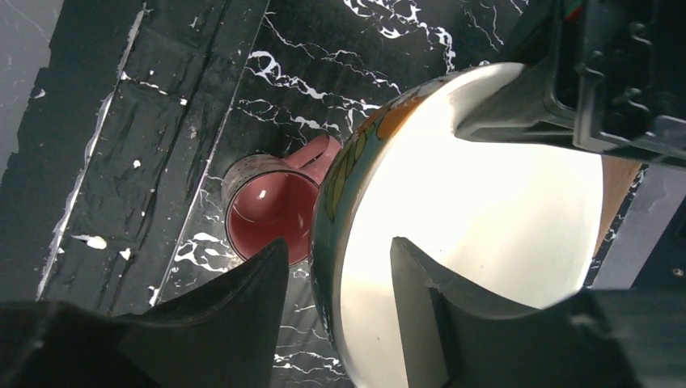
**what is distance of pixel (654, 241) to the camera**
23.5 in

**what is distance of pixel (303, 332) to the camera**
18.1 in

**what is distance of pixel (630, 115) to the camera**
3.8 in

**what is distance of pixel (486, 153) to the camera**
7.7 in

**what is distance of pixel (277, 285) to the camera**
4.8 in

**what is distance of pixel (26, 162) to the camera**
12.4 in

